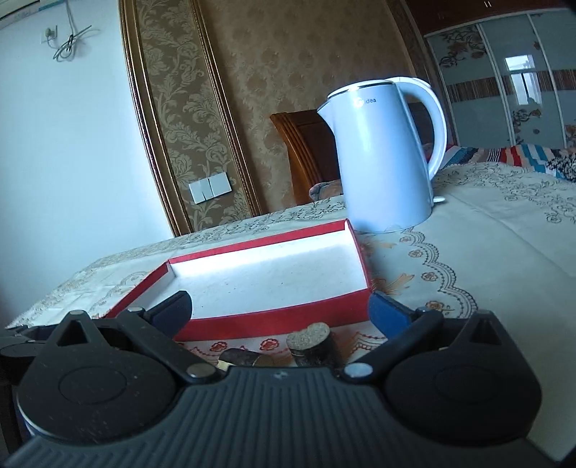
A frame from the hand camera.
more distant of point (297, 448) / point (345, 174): Point (345, 174)
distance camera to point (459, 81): 2.448 meters
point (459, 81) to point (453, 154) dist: 1.998 meters
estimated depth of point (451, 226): 0.323 meters
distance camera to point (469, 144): 2.710 meters
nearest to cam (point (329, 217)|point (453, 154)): Point (329, 217)
